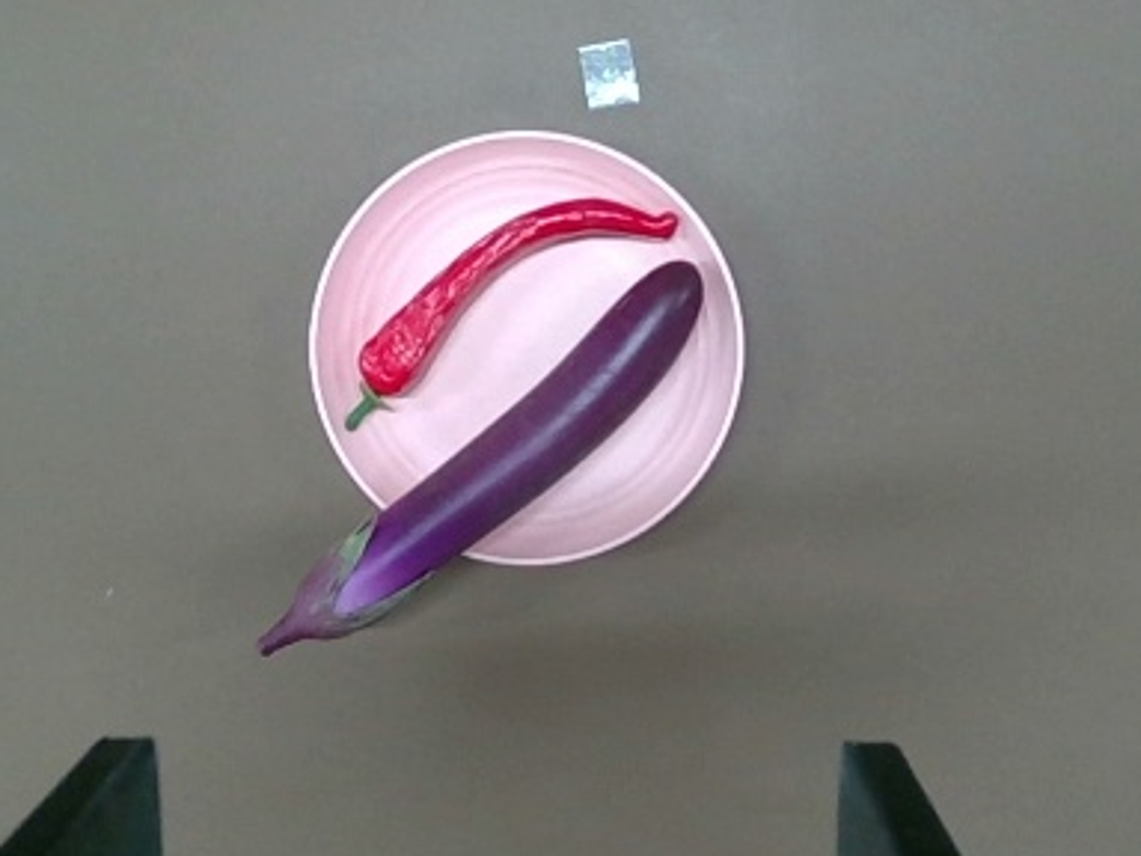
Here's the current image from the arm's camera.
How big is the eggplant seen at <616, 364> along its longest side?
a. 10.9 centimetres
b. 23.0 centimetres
b.

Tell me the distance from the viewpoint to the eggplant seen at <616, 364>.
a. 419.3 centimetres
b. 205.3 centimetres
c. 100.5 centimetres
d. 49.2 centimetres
d.

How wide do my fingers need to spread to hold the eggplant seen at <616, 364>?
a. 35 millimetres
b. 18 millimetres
a.

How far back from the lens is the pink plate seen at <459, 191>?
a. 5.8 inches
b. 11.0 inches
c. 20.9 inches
c.

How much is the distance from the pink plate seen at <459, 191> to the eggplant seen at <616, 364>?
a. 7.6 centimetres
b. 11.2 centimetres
b.

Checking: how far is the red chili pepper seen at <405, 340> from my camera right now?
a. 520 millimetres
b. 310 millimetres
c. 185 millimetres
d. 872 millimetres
a.

